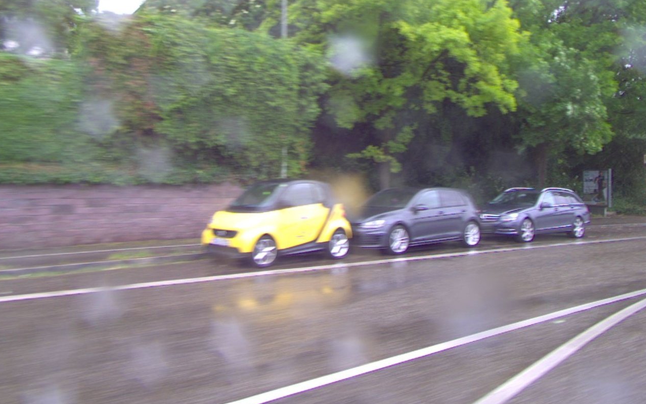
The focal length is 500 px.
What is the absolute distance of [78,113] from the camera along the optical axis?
1001cm

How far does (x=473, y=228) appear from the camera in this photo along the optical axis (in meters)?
12.9

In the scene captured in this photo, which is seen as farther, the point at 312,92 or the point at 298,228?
the point at 312,92

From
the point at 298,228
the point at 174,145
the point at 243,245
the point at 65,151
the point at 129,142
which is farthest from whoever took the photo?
the point at 174,145

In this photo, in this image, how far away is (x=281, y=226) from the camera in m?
9.07

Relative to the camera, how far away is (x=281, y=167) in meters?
13.9

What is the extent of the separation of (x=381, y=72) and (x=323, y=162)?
4.50 meters

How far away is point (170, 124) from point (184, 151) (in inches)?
38.4

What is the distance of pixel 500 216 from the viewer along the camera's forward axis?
14232 mm

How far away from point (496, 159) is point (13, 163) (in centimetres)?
2230

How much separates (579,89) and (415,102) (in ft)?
21.9

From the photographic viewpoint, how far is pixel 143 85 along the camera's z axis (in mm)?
10525

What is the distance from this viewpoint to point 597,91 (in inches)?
757

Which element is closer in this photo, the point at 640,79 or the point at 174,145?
the point at 174,145

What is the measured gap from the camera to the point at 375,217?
35.9ft

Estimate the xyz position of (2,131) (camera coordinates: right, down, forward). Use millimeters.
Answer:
(-6101, -1281, 8973)

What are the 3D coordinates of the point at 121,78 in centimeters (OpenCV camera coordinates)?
(-426, -251, 1019)

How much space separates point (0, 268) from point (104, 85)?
451cm

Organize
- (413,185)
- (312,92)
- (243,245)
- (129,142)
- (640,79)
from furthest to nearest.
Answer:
(413,185), (640,79), (312,92), (129,142), (243,245)

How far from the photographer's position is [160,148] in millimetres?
11403

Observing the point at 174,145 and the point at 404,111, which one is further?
the point at 404,111

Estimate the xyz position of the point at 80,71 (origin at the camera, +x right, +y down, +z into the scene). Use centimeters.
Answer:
(-517, -266, 1015)

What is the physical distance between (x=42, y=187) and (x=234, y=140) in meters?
4.67
